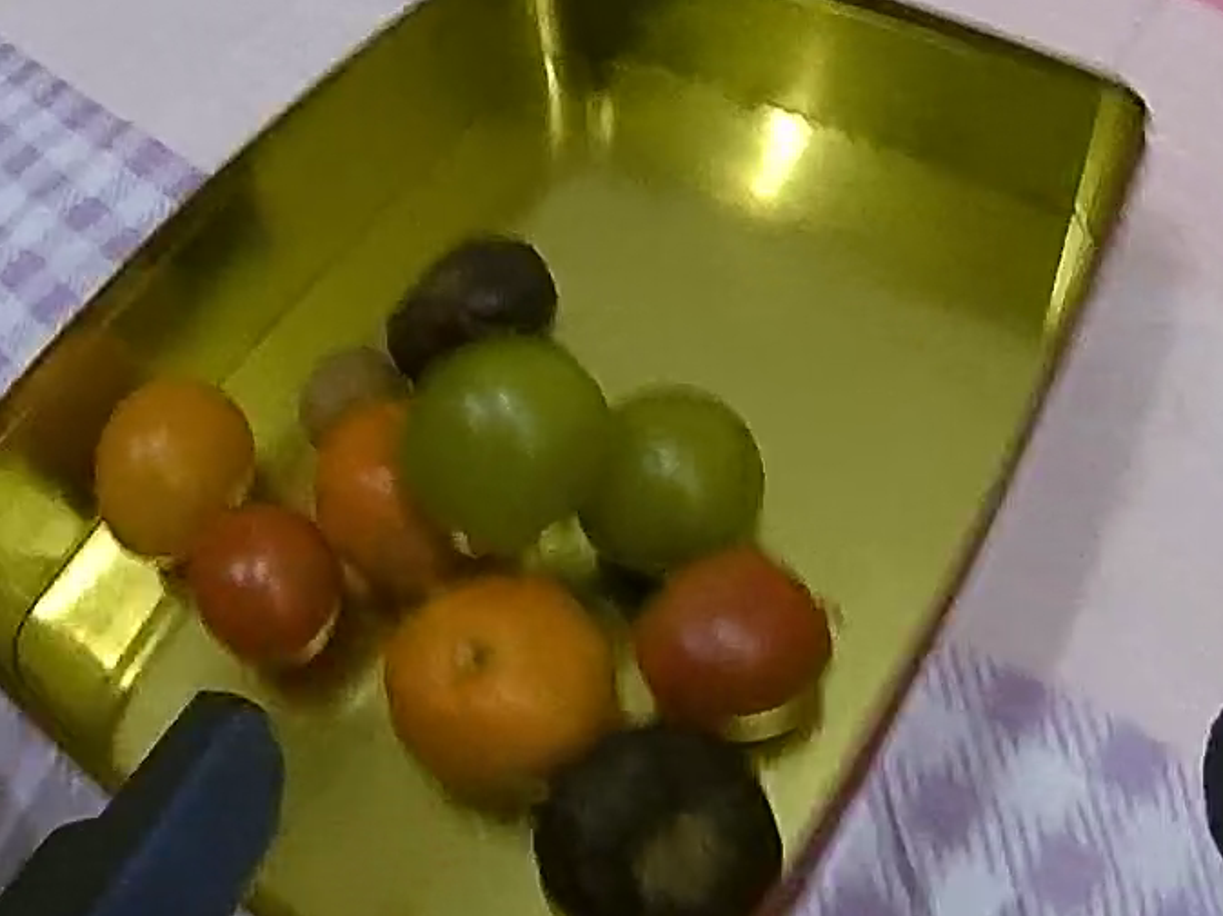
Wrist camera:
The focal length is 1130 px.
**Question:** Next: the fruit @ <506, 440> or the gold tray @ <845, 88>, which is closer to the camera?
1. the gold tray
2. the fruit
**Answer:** 2.

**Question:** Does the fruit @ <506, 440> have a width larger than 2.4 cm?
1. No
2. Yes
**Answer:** 2.

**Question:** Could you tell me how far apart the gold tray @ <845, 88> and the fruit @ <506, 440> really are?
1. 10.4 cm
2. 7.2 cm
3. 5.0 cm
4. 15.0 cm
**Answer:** 4.

